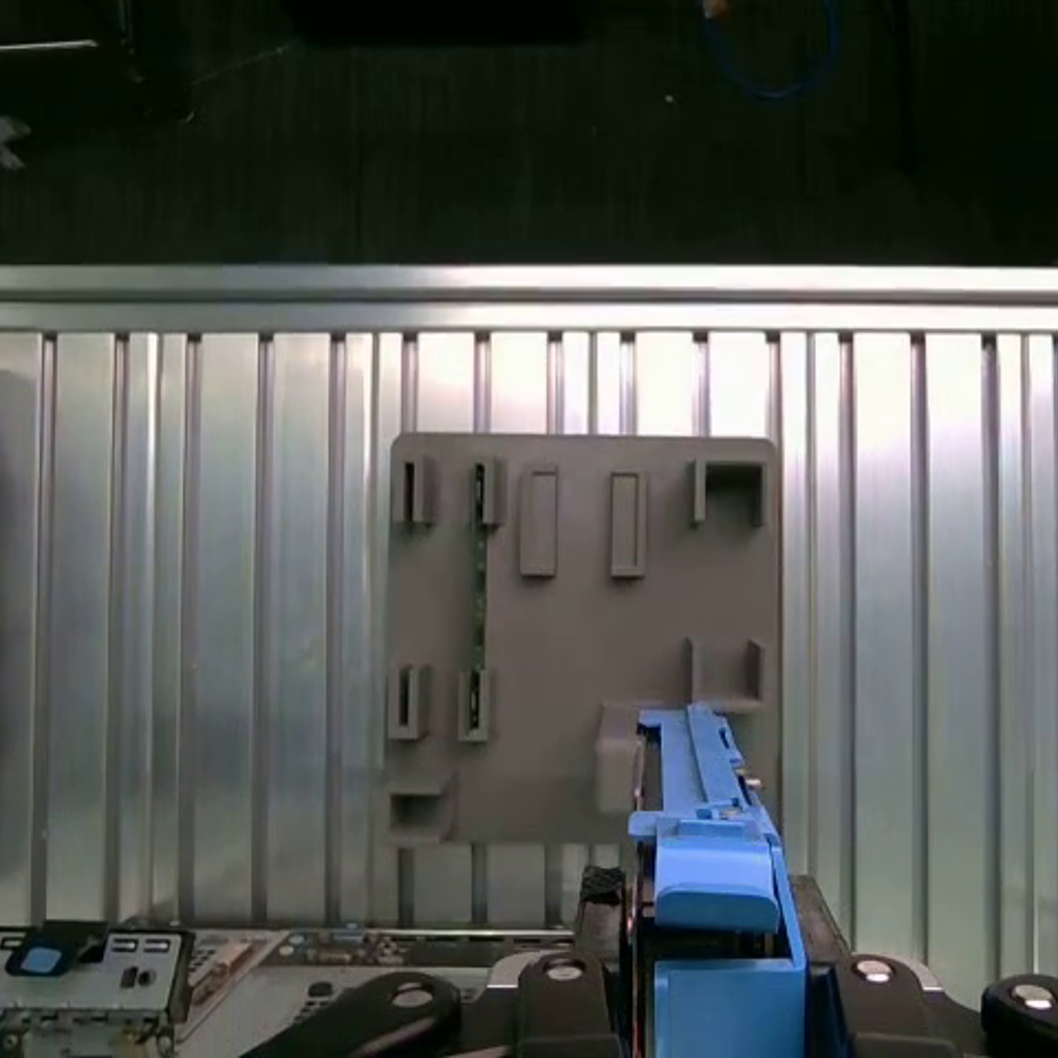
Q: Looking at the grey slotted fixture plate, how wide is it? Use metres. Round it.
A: 0.21
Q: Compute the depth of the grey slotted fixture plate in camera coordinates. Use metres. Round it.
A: 0.46
